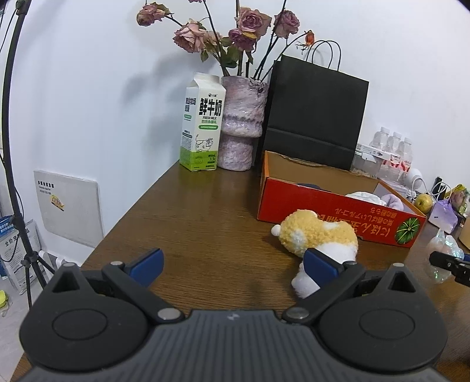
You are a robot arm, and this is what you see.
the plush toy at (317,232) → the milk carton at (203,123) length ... 0.354 meters.
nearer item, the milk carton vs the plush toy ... The plush toy.
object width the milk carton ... 0.094 meters.
